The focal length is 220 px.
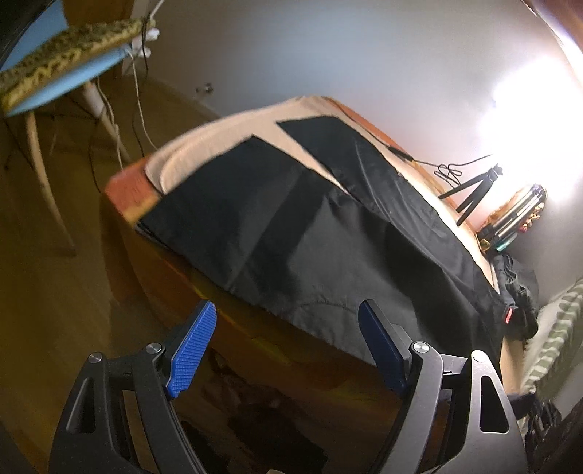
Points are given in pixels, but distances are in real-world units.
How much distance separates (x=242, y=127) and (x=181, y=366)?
0.311 metres

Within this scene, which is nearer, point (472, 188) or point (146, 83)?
point (472, 188)

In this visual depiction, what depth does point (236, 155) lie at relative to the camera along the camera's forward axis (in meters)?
0.248

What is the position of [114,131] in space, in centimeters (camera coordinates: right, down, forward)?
(-50.7, -32.5, 44.8)

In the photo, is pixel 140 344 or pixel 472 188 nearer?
pixel 140 344

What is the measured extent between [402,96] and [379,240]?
494 mm

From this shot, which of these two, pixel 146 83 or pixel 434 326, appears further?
pixel 146 83

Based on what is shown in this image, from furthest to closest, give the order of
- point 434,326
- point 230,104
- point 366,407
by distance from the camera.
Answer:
point 230,104
point 434,326
point 366,407

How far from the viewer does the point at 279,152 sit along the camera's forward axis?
11.27 inches

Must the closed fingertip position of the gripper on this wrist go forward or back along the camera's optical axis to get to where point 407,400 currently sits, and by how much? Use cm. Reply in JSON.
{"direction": "back", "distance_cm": 8.5}

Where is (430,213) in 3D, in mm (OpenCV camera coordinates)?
(290, -59, 392)

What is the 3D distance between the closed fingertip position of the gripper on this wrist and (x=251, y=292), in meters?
0.048

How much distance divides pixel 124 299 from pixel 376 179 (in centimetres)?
59.5

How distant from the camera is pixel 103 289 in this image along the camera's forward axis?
0.403 m

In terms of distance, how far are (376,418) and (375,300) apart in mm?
133

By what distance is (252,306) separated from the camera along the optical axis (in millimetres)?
169

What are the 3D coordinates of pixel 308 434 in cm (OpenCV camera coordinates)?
(4.6, 45.8, 38.9)

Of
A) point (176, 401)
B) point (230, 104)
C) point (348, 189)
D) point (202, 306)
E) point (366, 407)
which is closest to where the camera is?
point (202, 306)

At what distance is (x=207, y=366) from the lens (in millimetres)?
426

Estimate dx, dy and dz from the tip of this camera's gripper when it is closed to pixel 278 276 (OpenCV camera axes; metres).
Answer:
(-0.008, -0.007, 0.054)

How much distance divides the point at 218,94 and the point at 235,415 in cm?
106.9

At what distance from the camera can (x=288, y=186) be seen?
0.249 meters

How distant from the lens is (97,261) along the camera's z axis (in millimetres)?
424

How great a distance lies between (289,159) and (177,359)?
27.1cm

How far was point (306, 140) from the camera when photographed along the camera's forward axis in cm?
33.5

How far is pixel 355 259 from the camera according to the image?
226 millimetres

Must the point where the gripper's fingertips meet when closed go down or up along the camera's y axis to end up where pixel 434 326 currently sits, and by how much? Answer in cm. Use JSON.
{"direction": "down", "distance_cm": 6.8}
